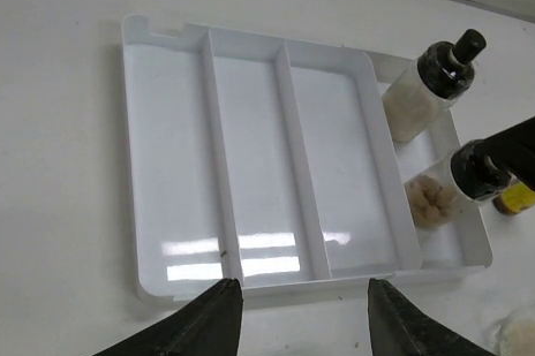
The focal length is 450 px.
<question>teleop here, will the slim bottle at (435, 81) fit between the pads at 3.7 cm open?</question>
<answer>no</answer>
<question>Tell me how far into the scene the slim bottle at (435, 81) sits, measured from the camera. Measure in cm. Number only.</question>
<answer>45.1</answer>
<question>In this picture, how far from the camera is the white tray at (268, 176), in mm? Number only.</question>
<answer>446</answer>
